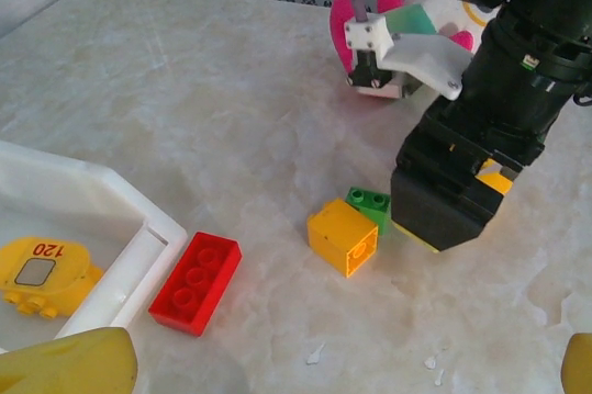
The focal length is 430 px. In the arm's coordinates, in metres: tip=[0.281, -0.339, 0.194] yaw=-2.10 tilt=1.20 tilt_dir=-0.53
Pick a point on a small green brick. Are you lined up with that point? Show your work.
Small green brick: pixel (369, 204)
Spot straight below the gripper: below the image
Gap right in the image ≈ 0.017 m
Gap up in the image ≈ 0.170 m
Image right, in the arm's axes = (cos(yaw), sin(yaw)) = (cos(-2.10), sin(-2.10)) = (-0.505, -0.863)
Image up, in the arm's axes = (-sin(yaw), cos(yaw)) = (0.863, -0.505)
Move = gap right × image right + gap up × image up = 0.017 × (-0.505, -0.863) + 0.170 × (0.863, -0.505) = (0.138, -0.101) m
New position = tip + move = (0.281, -0.339) + (0.138, -0.101) = (0.419, -0.440) m
Distance to move = √(0.138² + (-0.101)²) = 0.171 m
Lined up (within 0.02 m)? 0.171 ≥ 0.02, so no
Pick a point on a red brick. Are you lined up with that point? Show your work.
Red brick: pixel (196, 282)
Spot straight below the gripper: below the image
Gap right in the image ≈ -0.098 m
Gap up in the image ≈ 0.111 m
Image right, in the arm's axes = (cos(yaw), sin(yaw)) = (cos(-2.10), sin(-2.10)) = (-0.505, -0.863)
Image up, in the arm's axes = (-sin(yaw), cos(yaw)) = (0.863, -0.505)
Move = gap right × image right + gap up × image up = -0.098 × (-0.505, -0.863) + 0.111 × (0.863, -0.505) = (0.145, 0.029) m
New position = tip + move = (0.281, -0.339) + (0.145, 0.029) = (0.426, -0.310) m
Distance to move = √(0.145² + 0.029²) = 0.148 m
Lined up (within 0.02 m)? 0.148 ≥ 0.02, so no
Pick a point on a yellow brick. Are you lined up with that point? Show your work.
Yellow brick: pixel (342, 237)
Spot straight below the gripper: below the image
Gap right in the image ≈ -0.002 m
Gap up in the image ≈ 0.139 m
Image right, in the arm's axes = (cos(yaw), sin(yaw)) = (cos(-2.10), sin(-2.10)) = (-0.505, -0.863)
Image up, in the arm's axes = (-sin(yaw), cos(yaw)) = (0.863, -0.505)
Move = gap right × image right + gap up × image up = -0.002 × (-0.505, -0.863) + 0.139 × (0.863, -0.505) = (0.121, -0.068) m
New position = tip + move = (0.281, -0.339) + (0.121, -0.068) = (0.402, -0.407) m
Distance to move = √(0.121² + (-0.068)²) = 0.139 m
Lined up (within 0.02 m)? 0.139 ≥ 0.02, so no
